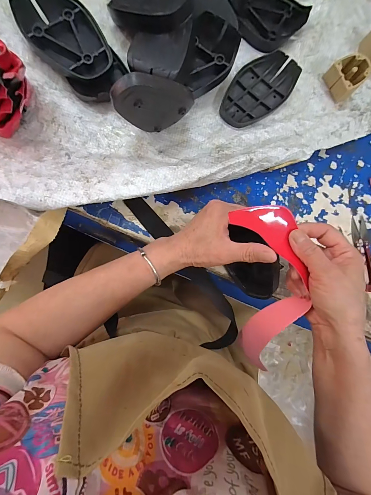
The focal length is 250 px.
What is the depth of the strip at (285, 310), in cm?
28.9
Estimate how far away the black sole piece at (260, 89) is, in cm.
36.1
